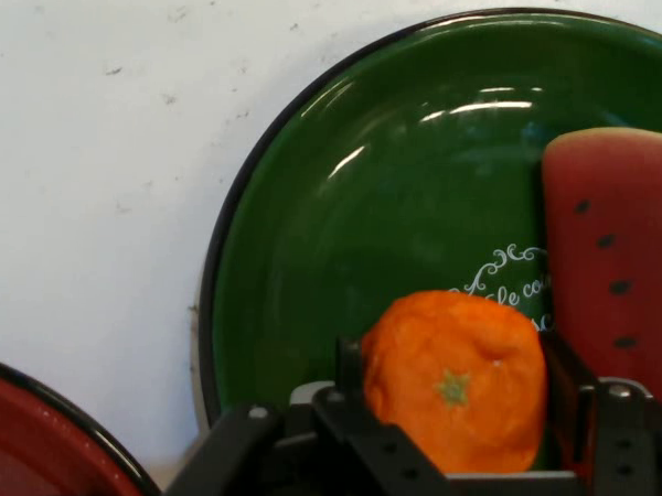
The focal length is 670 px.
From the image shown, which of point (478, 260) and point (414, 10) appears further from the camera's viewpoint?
point (414, 10)

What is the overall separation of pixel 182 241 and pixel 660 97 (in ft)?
0.608

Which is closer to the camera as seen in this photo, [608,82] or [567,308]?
[567,308]

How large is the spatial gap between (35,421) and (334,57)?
0.171m

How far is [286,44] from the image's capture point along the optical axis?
270 millimetres

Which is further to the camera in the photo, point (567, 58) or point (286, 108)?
point (567, 58)

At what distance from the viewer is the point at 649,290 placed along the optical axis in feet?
0.702

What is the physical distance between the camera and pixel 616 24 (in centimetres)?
24.6

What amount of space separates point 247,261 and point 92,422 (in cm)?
6.8

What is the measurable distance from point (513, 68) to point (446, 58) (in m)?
0.027

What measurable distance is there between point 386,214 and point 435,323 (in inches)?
3.16

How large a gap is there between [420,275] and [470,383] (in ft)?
0.271

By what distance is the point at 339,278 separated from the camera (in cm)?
23.9

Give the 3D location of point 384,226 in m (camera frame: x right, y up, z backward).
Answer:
(0.020, 0.008, -0.246)

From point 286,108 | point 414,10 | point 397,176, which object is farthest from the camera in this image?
point 414,10

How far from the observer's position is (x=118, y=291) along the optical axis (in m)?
0.237

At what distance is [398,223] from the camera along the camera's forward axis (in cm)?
24.7

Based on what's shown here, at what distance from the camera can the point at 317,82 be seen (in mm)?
232

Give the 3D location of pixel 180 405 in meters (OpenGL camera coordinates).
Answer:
(-0.051, -0.054, -0.227)

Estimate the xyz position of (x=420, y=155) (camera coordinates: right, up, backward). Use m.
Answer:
(0.034, 0.035, -0.253)

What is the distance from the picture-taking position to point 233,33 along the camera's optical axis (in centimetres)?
27.0

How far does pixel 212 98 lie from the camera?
0.261 metres

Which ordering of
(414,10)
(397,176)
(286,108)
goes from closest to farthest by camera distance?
1. (286,108)
2. (397,176)
3. (414,10)
